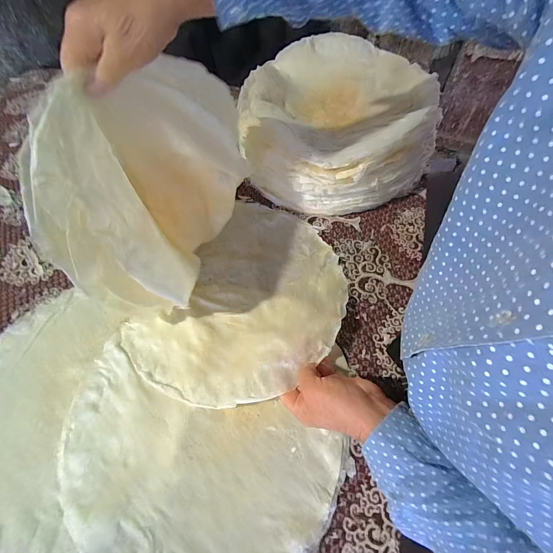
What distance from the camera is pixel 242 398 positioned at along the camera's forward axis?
0.344 metres

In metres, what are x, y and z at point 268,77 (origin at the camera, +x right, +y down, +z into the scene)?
(-0.015, -0.379, 0.548)

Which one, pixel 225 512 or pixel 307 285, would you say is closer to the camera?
pixel 225 512

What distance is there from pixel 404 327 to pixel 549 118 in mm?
184

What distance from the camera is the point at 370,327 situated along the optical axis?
0.410 meters

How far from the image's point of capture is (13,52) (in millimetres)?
814

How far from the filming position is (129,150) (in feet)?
1.048

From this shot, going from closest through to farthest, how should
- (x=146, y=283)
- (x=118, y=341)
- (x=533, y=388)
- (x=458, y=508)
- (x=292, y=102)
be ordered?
(x=533, y=388)
(x=458, y=508)
(x=146, y=283)
(x=118, y=341)
(x=292, y=102)

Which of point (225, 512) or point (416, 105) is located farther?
point (416, 105)

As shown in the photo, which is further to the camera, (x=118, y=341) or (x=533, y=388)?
(x=118, y=341)

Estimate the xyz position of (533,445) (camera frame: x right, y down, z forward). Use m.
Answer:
(0.131, 0.086, 0.146)

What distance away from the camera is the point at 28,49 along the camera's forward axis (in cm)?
84.1

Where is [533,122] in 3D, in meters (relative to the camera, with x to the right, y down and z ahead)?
(0.151, -0.090, 0.168)

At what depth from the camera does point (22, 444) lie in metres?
0.353

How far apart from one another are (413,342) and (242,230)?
342 mm

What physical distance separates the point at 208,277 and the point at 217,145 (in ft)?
0.643

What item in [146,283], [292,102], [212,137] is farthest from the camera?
[292,102]

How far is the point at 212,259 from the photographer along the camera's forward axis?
47.5 cm

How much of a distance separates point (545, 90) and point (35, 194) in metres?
0.396

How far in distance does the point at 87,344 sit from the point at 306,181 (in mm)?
415

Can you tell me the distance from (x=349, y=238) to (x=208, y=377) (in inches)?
12.26

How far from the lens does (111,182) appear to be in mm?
300

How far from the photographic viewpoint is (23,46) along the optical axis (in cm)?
82.9
